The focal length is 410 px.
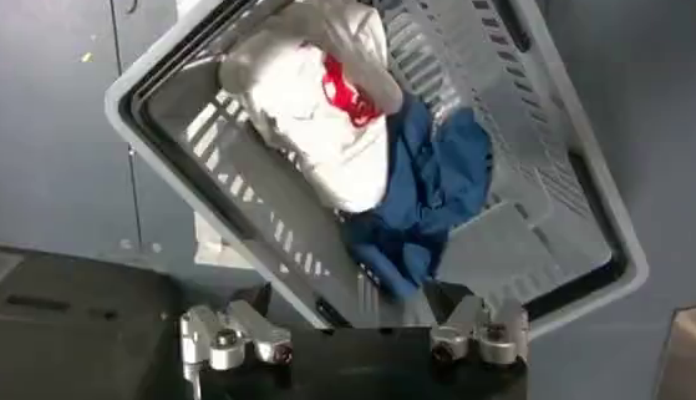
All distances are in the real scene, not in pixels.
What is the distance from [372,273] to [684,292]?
61.1 cm

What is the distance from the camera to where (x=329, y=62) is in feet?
1.598

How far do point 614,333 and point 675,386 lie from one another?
0.222 metres

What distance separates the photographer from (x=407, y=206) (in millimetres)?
613

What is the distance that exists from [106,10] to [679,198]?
0.994 m

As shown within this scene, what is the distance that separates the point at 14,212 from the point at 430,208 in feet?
2.636

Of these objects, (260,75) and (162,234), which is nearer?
(260,75)

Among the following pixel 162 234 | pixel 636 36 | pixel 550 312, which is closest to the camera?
pixel 550 312

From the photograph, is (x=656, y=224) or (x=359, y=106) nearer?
(x=359, y=106)

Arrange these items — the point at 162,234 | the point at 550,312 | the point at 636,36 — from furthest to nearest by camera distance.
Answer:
the point at 162,234, the point at 636,36, the point at 550,312

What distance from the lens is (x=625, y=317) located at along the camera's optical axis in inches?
31.54

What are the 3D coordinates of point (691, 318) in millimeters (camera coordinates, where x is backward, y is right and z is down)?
(-803, 654, 225)

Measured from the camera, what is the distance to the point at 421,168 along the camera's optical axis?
24.89 inches

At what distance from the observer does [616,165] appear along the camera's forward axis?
68.2 centimetres

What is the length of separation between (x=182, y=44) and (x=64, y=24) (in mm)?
487

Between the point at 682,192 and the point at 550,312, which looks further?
the point at 682,192

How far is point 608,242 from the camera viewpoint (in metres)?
0.426

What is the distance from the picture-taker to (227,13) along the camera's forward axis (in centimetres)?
32.5

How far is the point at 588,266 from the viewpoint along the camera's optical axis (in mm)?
444

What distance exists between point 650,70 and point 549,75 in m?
0.412

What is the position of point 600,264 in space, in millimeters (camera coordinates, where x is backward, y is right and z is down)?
(-434, 262, 67)

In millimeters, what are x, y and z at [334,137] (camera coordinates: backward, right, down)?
(-520, -18, -79)

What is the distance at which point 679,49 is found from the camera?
0.608 m
